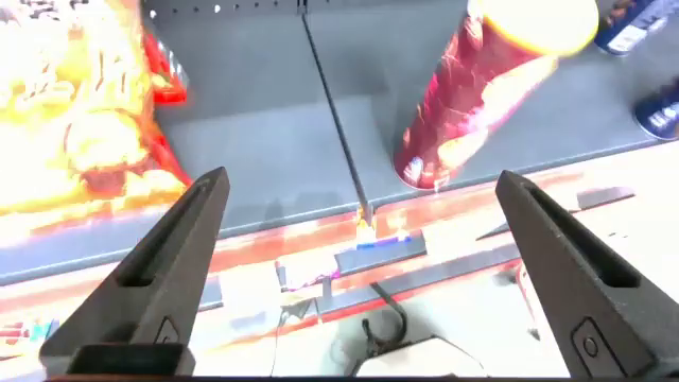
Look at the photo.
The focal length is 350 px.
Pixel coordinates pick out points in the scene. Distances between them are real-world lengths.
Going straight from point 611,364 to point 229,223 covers 0.309 m.
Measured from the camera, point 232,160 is 0.363 m away.
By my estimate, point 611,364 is 0.073 m from the camera.
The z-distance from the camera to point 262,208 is 0.345 m.
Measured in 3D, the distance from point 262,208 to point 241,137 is 0.088 m.
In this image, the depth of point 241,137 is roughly 0.377 m.
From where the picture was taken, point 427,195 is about 0.374 m away.
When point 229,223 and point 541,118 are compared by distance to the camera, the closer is point 229,223.
